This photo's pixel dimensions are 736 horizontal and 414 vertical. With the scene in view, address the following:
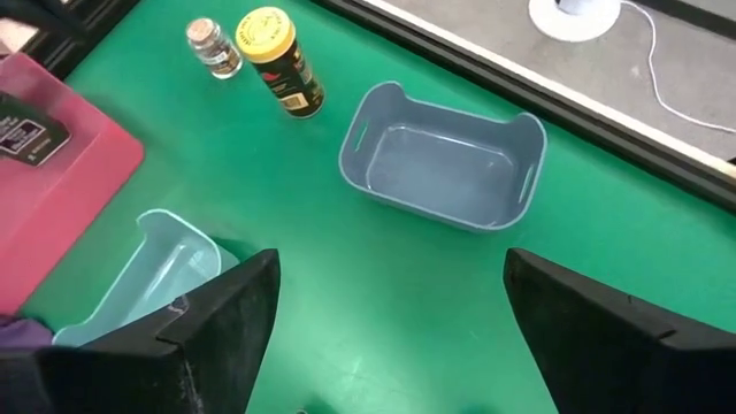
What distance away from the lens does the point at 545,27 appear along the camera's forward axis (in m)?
1.320

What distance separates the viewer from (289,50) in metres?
0.316

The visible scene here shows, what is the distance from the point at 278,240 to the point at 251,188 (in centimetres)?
6.7

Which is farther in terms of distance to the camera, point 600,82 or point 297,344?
point 600,82

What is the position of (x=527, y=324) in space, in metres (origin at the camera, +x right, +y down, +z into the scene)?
(0.042, 0.032, 0.098)

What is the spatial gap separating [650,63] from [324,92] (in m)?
1.334

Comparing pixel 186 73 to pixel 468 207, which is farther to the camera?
pixel 186 73

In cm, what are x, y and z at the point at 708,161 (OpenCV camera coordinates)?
(28.9, -3.7, 31.2)

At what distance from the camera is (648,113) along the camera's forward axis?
46.64 inches

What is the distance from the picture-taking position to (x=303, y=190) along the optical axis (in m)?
0.381

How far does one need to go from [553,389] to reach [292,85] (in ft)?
1.084

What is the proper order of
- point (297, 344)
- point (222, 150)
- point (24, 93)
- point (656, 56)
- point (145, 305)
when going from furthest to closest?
point (656, 56), point (24, 93), point (222, 150), point (145, 305), point (297, 344)

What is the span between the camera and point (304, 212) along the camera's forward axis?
0.374 m

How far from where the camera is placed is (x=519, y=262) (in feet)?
0.340

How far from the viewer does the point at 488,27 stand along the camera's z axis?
1384 millimetres

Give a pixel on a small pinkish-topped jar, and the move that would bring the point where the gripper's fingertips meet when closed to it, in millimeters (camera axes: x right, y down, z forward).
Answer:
(207,46), offset (-181, -188, 287)

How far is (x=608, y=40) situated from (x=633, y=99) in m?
0.239

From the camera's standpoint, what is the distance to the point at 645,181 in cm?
32.7
